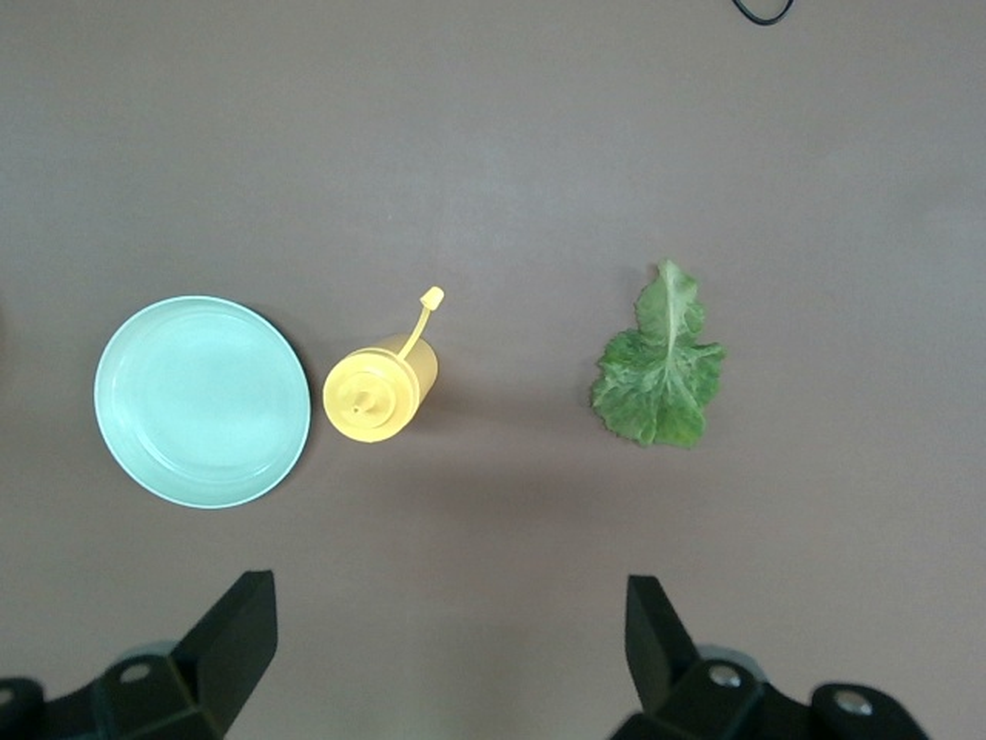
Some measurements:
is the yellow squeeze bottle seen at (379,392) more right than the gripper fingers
No

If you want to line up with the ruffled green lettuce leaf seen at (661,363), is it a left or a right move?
Right!

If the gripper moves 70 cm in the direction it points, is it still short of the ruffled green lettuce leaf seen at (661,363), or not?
No

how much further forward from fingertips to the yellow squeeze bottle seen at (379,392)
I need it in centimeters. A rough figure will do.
Looks like 24 cm.

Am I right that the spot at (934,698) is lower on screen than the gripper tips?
Yes.

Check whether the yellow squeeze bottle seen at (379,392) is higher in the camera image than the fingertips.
Yes.

